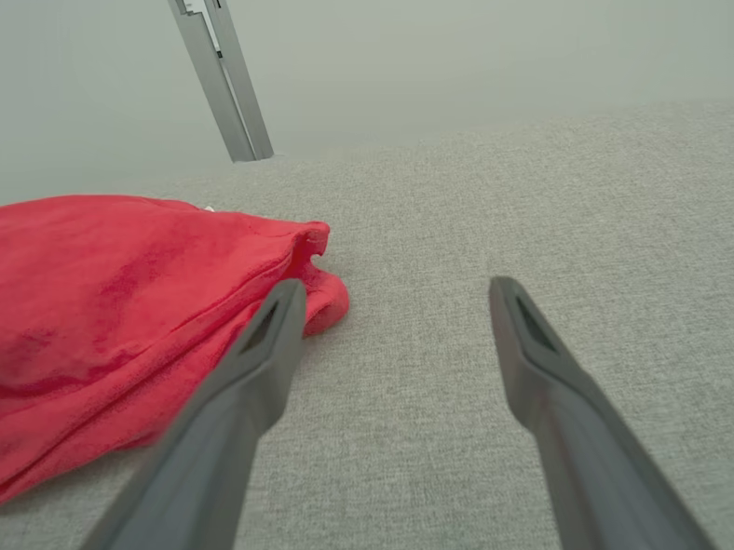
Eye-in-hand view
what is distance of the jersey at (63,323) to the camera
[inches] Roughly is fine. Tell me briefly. Estimated at 7 inches.
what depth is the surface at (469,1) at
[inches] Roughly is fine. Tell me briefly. Depth: 24 inches.
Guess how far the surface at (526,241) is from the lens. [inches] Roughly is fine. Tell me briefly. About 10 inches.
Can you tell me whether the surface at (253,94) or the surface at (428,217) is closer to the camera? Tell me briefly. The surface at (428,217).
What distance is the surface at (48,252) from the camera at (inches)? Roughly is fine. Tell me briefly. It's 8 inches away.
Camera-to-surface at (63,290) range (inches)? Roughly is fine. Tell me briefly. Roughly 7 inches from the viewpoint.
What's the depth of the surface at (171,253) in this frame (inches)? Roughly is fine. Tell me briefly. The camera is 8 inches from the surface at (171,253).
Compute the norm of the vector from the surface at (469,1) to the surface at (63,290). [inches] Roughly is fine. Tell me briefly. roughly 25 inches
